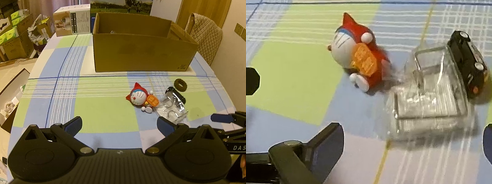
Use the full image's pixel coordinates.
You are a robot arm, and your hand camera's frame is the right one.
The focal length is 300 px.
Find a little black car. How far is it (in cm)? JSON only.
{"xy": [470, 63], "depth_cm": 24.3}
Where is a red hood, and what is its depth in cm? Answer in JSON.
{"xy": [360, 61], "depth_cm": 26.1}
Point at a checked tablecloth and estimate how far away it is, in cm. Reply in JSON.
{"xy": [295, 77], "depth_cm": 31.2}
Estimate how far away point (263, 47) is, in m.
0.359
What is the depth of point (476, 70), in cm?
23.4
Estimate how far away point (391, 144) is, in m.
0.239
